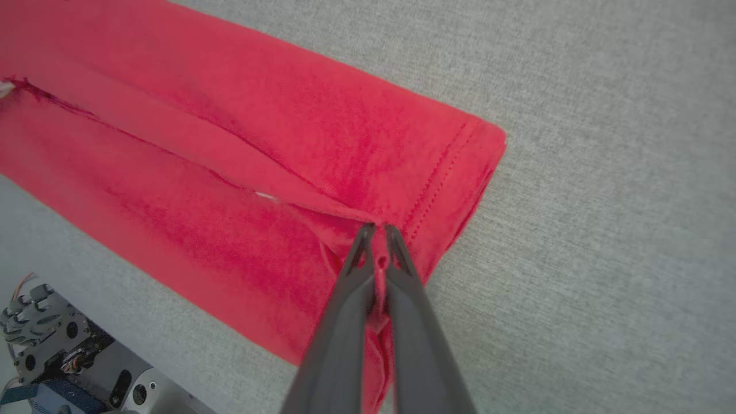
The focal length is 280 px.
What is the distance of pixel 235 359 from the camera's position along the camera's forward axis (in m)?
0.151

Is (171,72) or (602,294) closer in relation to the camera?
(602,294)

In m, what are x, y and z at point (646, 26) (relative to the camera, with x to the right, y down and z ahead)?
(0.129, -0.083, 0.121)

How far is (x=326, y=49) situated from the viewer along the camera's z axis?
145mm

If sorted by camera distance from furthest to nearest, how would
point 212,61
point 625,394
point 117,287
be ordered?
point 117,287
point 212,61
point 625,394

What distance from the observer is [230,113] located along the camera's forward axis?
14.2 centimetres

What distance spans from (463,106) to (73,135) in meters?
0.227

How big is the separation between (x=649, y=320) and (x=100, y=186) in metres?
0.282

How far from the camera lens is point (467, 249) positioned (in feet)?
0.410

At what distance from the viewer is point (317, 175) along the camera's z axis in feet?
0.435

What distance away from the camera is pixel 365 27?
0.468ft

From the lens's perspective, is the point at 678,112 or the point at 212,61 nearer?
the point at 678,112

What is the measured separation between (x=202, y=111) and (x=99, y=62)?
0.286ft

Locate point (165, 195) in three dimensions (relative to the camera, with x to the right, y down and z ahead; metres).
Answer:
(-0.109, -0.006, 0.152)

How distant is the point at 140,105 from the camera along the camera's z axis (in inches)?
5.89

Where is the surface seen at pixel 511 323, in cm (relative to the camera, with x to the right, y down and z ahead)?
(6.2, 5.0, 12.0)

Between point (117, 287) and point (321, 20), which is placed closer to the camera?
point (321, 20)

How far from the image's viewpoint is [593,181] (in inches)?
4.63

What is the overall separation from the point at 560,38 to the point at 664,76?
0.047 meters

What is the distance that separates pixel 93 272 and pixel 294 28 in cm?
19.7

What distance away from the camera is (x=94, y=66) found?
16.4cm

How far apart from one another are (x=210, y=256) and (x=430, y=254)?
0.362 feet

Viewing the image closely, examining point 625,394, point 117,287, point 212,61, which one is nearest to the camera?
point 625,394
